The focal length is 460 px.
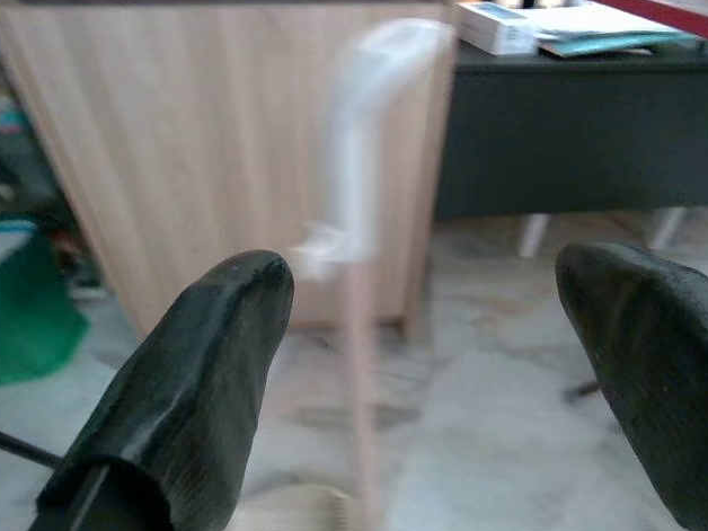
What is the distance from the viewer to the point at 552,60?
33.66 inches

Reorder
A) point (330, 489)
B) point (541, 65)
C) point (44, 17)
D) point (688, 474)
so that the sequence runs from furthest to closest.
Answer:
1. point (541, 65)
2. point (330, 489)
3. point (44, 17)
4. point (688, 474)

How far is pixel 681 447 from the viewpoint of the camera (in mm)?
67

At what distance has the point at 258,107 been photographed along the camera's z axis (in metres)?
0.653

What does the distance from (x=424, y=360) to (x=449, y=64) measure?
2.024 ft

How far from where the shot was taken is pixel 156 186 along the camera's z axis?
28.11 inches

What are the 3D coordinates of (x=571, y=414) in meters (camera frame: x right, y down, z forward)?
(0.438, 0.301, 0.921)

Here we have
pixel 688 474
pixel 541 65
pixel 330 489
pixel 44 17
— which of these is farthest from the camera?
pixel 541 65

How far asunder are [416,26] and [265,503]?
2.591 ft

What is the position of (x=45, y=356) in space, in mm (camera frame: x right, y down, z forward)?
(-627, 186, 921)

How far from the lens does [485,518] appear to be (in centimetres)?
78.0

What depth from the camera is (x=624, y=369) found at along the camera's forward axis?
0.079 metres

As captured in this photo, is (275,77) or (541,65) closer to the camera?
(275,77)

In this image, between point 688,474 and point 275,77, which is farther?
point 275,77

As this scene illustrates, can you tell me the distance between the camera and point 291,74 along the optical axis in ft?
2.061

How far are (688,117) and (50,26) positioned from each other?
44.49 inches

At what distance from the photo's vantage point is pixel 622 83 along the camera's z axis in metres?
0.873

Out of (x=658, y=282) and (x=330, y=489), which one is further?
(x=330, y=489)

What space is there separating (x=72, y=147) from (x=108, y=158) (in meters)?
0.048

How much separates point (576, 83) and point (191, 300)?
3.198 feet

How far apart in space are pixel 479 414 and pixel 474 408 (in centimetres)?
1.5

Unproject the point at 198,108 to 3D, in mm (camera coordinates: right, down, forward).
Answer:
(-220, -222, 643)

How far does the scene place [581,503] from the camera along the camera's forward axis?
80.3cm
